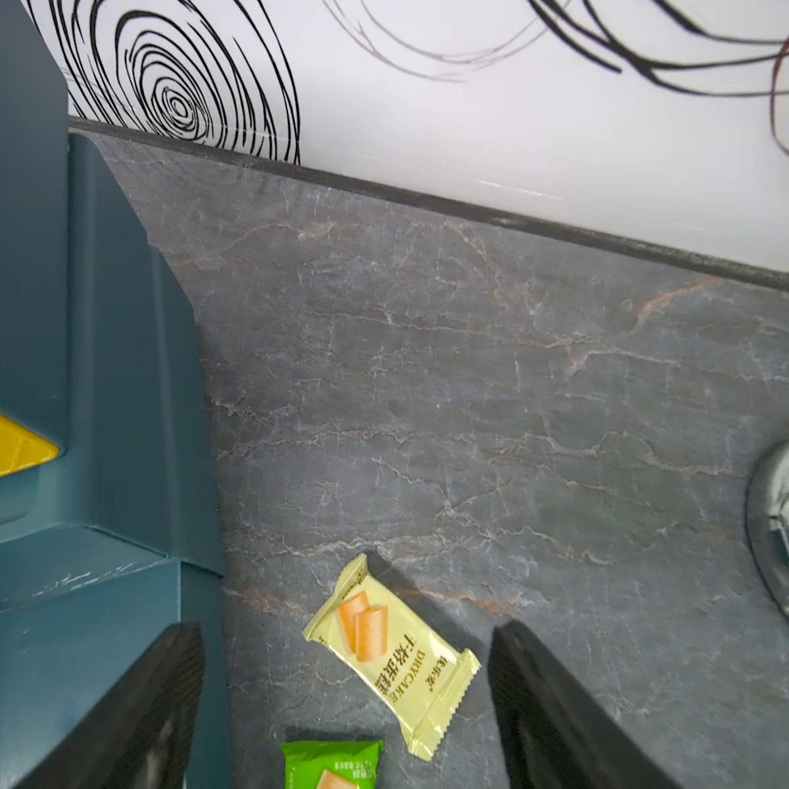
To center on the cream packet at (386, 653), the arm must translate right.
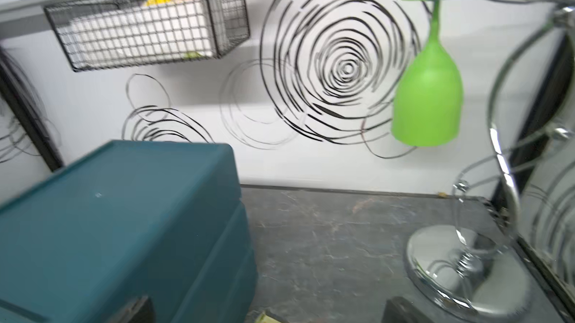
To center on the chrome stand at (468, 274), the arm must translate right.
